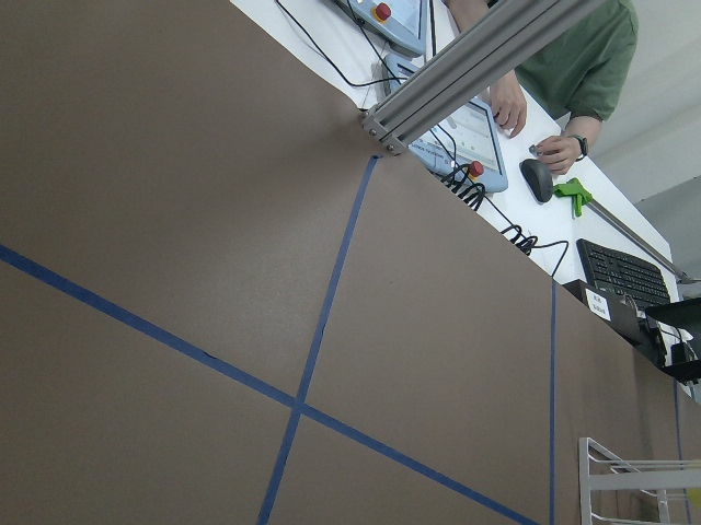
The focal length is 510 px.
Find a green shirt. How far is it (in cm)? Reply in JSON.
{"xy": [577, 73], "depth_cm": 138.1}
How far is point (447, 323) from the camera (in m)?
0.640
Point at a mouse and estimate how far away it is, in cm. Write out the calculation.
Position in the image: (537, 174)
Endpoints: (528, 159), (550, 198)
Span in pixels = √((550 − 528)² + (198 − 159)²) = 45 px
Physical span ≈ 10.3 cm
Distance from the camera = focal length × physical span / span in pixels = 510 × 10.3 / 45 = 116.7 cm
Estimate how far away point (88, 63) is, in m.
0.455
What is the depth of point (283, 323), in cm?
48.6
